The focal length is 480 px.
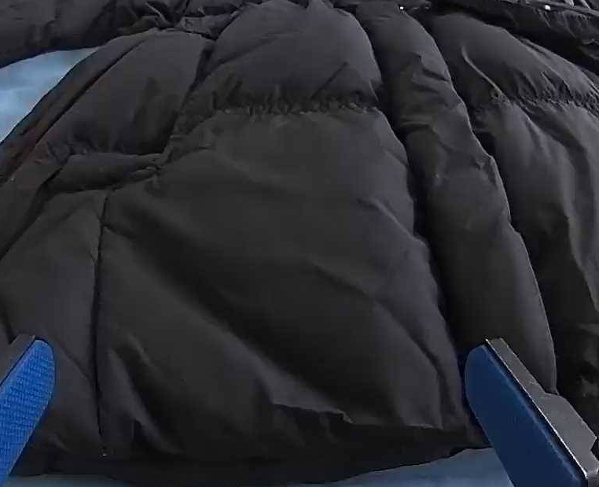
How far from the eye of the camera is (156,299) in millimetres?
199

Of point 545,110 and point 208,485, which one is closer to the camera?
point 208,485

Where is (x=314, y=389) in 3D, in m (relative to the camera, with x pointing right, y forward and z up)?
(0.006, 0.182, -0.056)

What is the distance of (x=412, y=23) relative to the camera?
318 millimetres

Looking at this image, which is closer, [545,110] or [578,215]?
[578,215]

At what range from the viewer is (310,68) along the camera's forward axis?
269 millimetres

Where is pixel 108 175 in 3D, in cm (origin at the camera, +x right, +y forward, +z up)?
(-10.4, 24.6, 3.6)

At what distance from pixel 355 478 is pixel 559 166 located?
195 mm

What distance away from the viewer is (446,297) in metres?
0.21

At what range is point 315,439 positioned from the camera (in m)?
0.18

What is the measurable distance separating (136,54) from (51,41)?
14.8 cm

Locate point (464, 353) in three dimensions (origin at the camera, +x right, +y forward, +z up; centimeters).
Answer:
(7.1, 19.5, -4.8)

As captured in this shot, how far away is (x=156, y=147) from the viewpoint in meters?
0.27

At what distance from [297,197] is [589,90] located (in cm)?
22.9

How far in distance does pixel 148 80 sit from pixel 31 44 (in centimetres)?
19.2

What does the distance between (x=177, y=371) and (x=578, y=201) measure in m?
0.21

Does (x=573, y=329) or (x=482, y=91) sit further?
(x=482, y=91)

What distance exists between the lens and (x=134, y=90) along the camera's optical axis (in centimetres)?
27.7

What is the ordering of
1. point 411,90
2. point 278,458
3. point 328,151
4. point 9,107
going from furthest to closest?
point 9,107 → point 411,90 → point 328,151 → point 278,458

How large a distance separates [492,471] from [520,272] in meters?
0.11

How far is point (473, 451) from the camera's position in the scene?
0.23 metres

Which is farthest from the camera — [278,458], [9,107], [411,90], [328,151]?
[9,107]

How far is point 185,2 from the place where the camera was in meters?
0.34
